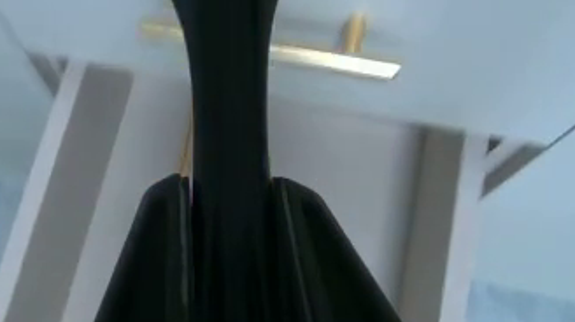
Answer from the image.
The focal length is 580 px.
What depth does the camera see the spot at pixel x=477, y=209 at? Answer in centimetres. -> I'd say 48.9 centimetres.
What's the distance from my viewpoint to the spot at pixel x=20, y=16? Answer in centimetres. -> Around 35.3 centimetres.
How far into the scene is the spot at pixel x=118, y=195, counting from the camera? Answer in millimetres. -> About 587 millimetres.
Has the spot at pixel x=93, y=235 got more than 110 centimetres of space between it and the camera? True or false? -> False
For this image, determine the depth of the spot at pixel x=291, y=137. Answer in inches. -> That's 24.7 inches.
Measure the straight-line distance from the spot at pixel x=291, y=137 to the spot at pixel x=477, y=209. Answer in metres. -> I'd say 0.213 metres.
